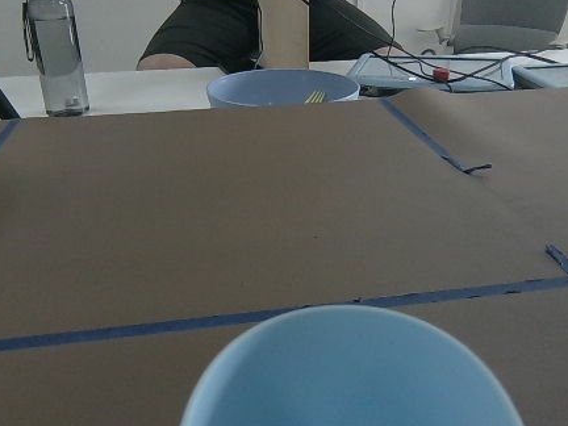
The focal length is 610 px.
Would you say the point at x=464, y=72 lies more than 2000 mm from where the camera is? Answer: no
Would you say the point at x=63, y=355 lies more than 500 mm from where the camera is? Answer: no
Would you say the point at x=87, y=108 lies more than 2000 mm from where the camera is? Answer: no
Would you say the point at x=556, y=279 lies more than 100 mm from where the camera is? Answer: yes
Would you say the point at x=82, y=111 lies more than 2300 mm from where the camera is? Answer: no
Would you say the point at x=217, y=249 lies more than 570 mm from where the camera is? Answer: no
